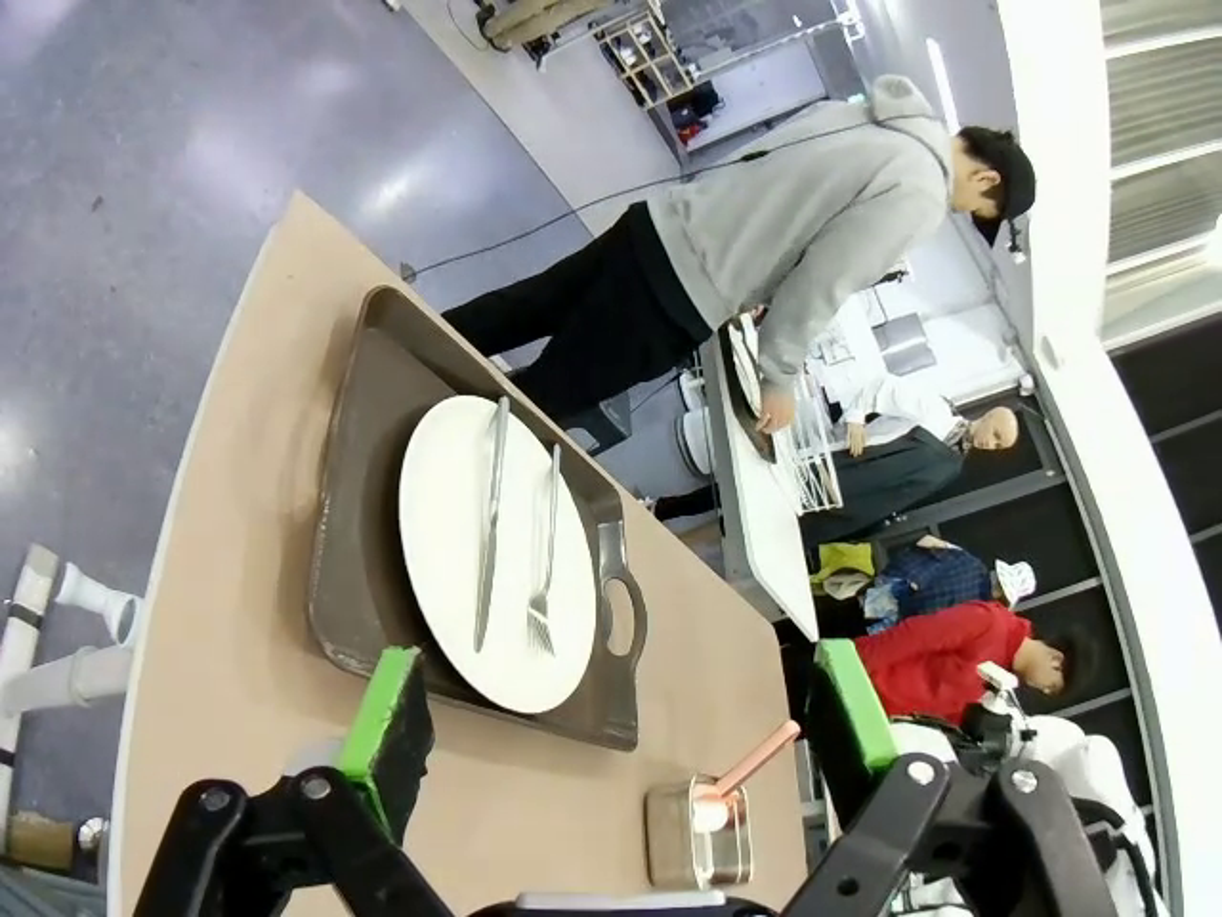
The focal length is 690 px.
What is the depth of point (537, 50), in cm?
325.0
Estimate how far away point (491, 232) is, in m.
2.540
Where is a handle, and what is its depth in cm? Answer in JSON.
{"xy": [760, 755], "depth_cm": 67.8}
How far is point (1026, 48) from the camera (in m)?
2.225
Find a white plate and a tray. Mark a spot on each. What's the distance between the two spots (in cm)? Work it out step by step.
White plate: at (447, 463), depth ≈ 51.1 cm
Tray: at (405, 363), depth ≈ 52.3 cm
Difference across the image ≈ 8.7 cm
Depth difference = 52.3 - 51.1 = 1.2 cm
Straight-line distance = √(difference across the image² + depth difference²) = √(8.7² + 1.2²) = 8.8 cm
